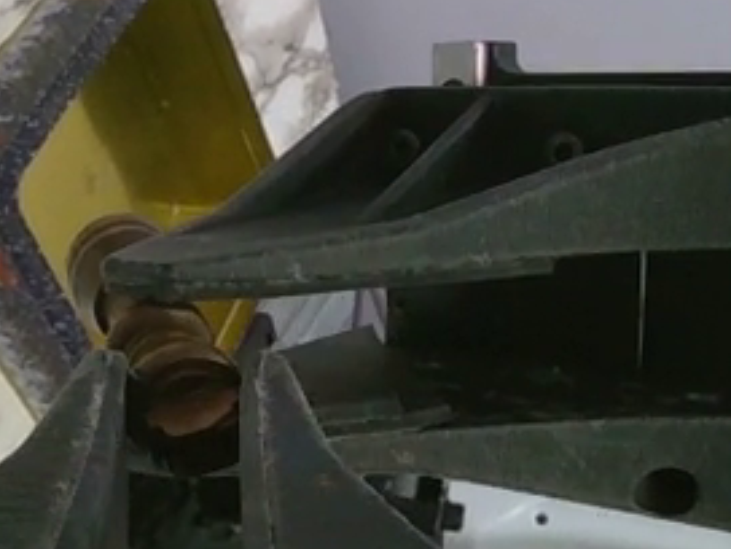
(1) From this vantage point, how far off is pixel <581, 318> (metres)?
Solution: 0.205 m
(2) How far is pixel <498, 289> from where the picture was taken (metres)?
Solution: 0.212 m
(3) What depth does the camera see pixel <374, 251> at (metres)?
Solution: 0.161 m
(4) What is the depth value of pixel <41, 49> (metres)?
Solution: 0.457 m
